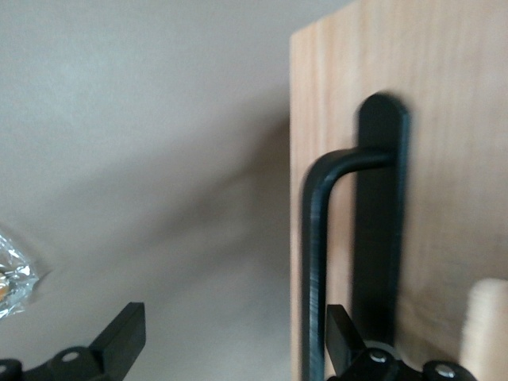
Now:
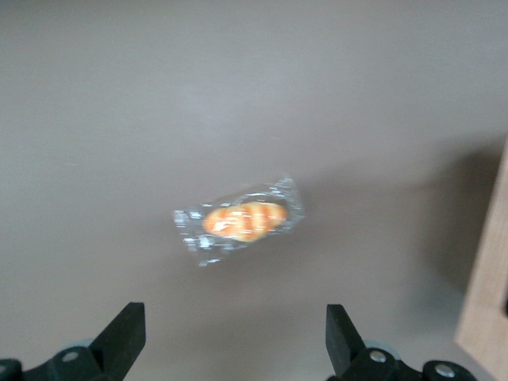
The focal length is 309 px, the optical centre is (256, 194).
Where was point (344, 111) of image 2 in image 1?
[72, 96]
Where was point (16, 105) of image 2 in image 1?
out of view
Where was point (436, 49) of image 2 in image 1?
out of view
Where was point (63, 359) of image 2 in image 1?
on the gripper
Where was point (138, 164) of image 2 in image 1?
out of view
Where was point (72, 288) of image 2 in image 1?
out of view
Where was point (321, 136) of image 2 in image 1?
[43, 147]
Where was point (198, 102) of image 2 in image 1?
out of view
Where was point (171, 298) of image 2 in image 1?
out of view
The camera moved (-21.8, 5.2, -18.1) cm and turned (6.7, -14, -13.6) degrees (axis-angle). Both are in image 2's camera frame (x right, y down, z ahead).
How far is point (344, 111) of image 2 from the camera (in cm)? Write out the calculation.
Same point in image 1: (72, 96)
Lens distortion: small
Corrected for the turn = (72, 96) rotated by (-6.7, 14, 13.6) degrees = (186, 115)
Disparity in x = 186 - 344 = -158 px
Pixels from centre = 186 - 256 = -70 px
Depth = (focal length × move right - pixels from centre × move ahead) / disparity = (309 × (-21.8) - (-70) × (-18.1)) / (-158) = (-6736.2 - 1267) / (-158) = -8003.2 / (-158) = 50.7 cm
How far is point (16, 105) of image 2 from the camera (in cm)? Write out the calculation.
Same point in image 1: out of view, so can't triangulate
Depth ≈ 47.1 cm
